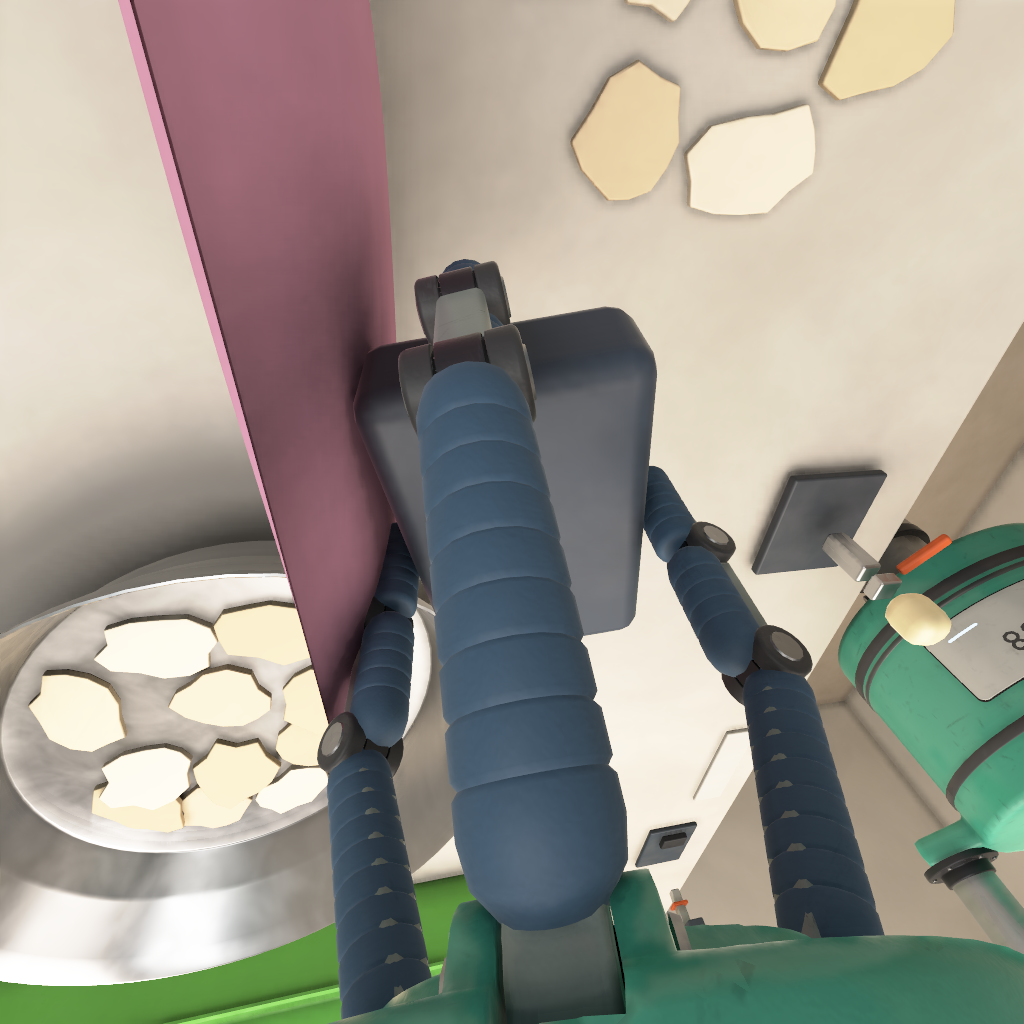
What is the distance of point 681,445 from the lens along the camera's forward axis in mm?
497

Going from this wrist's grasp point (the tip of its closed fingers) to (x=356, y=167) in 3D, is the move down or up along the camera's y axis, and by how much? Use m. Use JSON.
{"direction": "up", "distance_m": 0.069}

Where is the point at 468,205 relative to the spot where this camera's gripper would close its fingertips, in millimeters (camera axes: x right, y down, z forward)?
(-28, -187, 173)

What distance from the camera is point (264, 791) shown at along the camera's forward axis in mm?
680

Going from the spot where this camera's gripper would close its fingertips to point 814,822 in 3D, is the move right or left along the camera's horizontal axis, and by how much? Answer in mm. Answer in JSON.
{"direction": "right", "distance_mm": 56}

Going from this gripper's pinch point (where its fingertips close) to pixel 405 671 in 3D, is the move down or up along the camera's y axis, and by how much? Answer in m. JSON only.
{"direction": "down", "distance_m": 0.062}

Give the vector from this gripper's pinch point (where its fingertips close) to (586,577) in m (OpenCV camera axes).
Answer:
(0.027, 0.040, 0.011)

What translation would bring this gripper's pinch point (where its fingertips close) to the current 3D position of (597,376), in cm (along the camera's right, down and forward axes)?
(2.2, -1.7, -4.6)

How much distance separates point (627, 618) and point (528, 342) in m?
0.121

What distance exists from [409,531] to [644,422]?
0.076 meters

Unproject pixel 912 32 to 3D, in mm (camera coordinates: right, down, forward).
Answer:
(254, -304, 333)

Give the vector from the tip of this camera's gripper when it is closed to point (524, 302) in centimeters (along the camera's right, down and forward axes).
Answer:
(1.0, -14.0, 21.7)

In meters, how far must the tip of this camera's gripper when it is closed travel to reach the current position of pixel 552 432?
0.039

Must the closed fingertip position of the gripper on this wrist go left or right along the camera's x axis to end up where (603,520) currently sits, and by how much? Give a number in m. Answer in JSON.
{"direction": "right", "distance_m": 0.030}

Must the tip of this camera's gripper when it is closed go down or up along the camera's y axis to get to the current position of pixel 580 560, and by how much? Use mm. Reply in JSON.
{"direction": "down", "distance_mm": 33}

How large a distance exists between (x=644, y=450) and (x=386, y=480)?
73mm

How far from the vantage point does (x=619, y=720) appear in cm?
76.7

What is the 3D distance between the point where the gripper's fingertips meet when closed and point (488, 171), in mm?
263

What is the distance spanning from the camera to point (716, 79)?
334 millimetres

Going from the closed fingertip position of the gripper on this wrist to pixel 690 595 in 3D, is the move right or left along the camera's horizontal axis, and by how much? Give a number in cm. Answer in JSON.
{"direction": "right", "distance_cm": 5.1}
